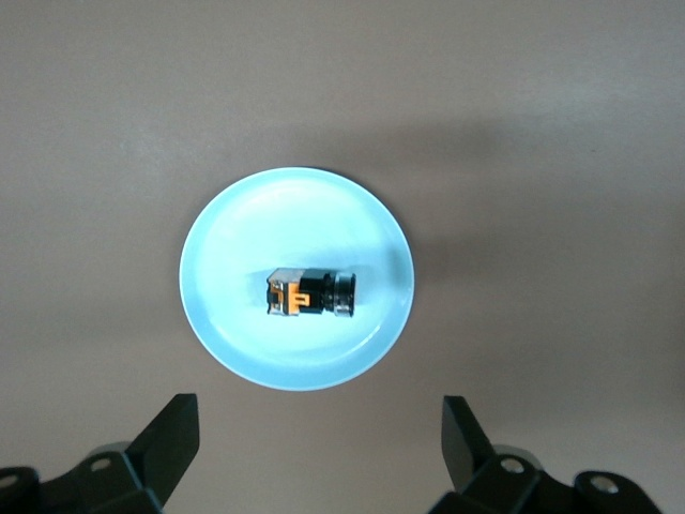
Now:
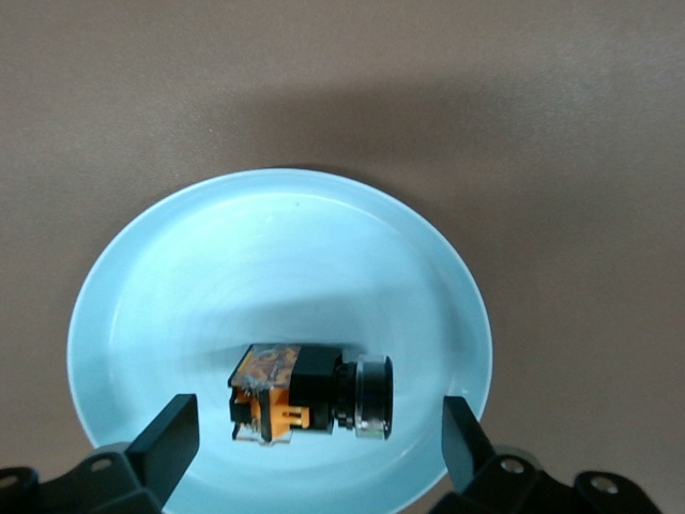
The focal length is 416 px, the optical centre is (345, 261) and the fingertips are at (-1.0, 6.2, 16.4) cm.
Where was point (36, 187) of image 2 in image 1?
[167, 175]
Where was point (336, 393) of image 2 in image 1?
[324, 289]
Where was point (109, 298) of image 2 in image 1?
[201, 238]
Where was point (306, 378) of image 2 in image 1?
[309, 280]
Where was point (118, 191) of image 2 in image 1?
[209, 178]
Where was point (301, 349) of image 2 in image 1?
[306, 270]
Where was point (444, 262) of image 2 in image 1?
[391, 228]
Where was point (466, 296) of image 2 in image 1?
[402, 248]
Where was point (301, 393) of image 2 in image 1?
[306, 287]
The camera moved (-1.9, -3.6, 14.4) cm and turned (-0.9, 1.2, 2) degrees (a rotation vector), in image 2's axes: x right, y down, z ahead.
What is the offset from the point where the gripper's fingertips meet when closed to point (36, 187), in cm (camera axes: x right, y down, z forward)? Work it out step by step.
Same point in image 1: (167, 175)
Lens distortion: small
With the camera's turn undone = (167, 175) rotated by (0.9, -1.2, -2) degrees = (153, 174)
Parallax in x = 153 - 36 = 117 px
Pixels from centre = 153 - 345 = -192 px
Depth = (focal length * move right - pixels from centre * move ahead) / parallax = (416 * (-1.9) - (-192) * 14.4) / 117 = (-790.4 - (-2764.8)) / 117 = 1974.4 / 117 = 16.9 cm
Right of the camera = (x - centre x) * depth / focal length = (36 - 345) * 16.9 / 416 = -12.6 cm
Down from the camera = (y - centre y) * depth / focal length = (187 - 261) * 16.9 / 416 = -3.0 cm
From the fingertips = (right, down, depth) - fingertips = (-12.6, -3.0, 16.9) - (-1.0, 6.2, 16.4) = (-11.6, -9.2, 0.5) cm
Would closing now pinch that exact spot? no
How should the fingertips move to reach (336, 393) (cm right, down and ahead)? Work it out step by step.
Same point in image 1: (324, 289)
Lens distortion: small
With the camera's turn undone = (324, 289) rotated by (0.9, -1.2, -2) degrees = (316, 283)
Parallax in y = 283 - 393 = -110 px
Pixels from centre = 283 - 261 = 22 px
Depth = (focal length * move down - pixels from centre * move ahead) / parallax = (416 * (-3.6) - 22 * 14.4) / (-110) = (-1497.6 - 316.8) / (-110) = -1814.4 / (-110) = 16.5 cm
Right of the camera = (x - centre x) * depth / focal length = (336 - 345) * 16.5 / 416 = -0.4 cm
Down from the camera = (y - centre y) * depth / focal length = (393 - 261) * 16.5 / 416 = 5.2 cm
From the fingertips = (right, down, depth) - fingertips = (-0.4, 5.2, 16.5) - (-1.0, 6.2, 16.4) = (0.6, -1.0, 0.1) cm
Would closing now pinch that exact spot? yes
